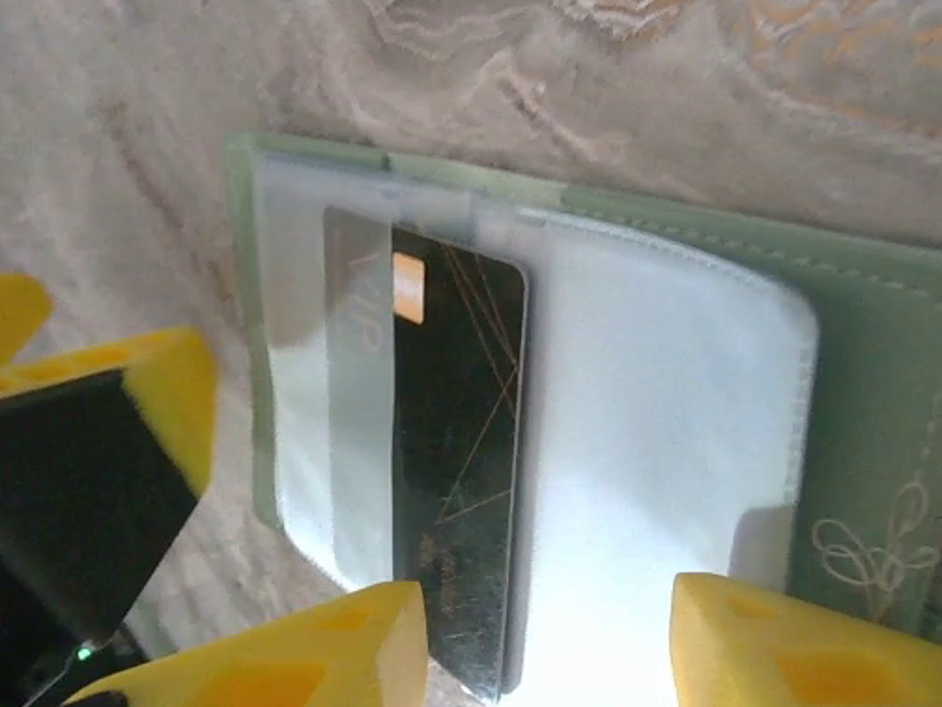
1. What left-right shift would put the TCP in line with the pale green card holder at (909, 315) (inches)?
right 1.6 in
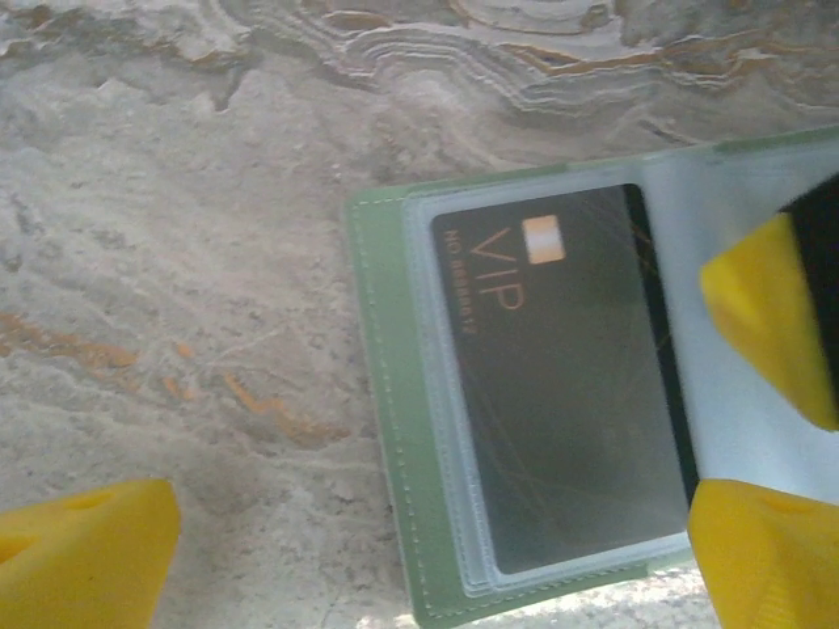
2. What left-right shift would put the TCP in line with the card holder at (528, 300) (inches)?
right 0.9 in
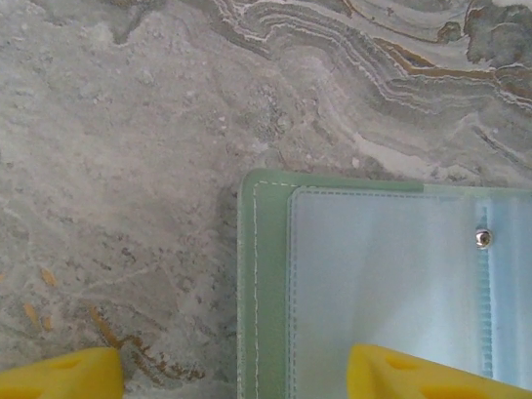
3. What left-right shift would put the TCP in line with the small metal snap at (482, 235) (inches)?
right 3.1 in
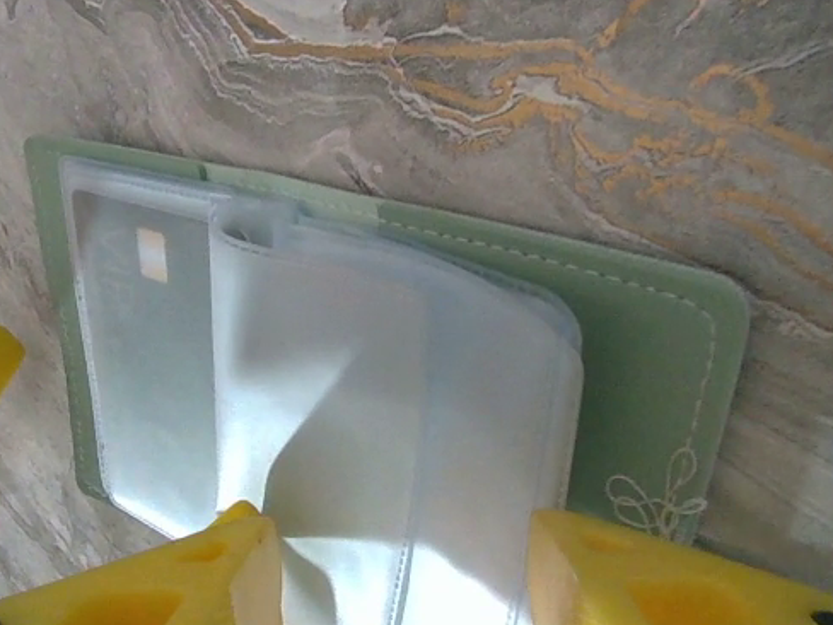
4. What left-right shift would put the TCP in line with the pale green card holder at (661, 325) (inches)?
right 1.4 in
